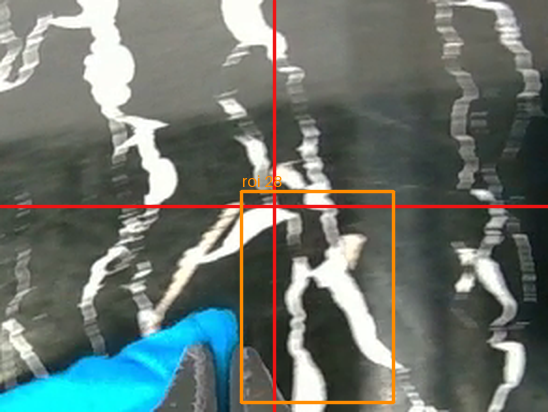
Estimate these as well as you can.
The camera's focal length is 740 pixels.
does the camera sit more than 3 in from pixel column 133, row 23 yes
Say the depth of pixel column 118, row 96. ~6.4 in
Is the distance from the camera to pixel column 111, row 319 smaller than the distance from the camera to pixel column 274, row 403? no
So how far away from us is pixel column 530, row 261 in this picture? ~6.6 in
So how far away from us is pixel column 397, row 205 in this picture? ~6.6 in
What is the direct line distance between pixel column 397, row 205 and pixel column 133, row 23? ~2.8 in
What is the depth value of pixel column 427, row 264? ~6.6 in
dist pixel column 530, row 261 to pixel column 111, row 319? ~3.8 in
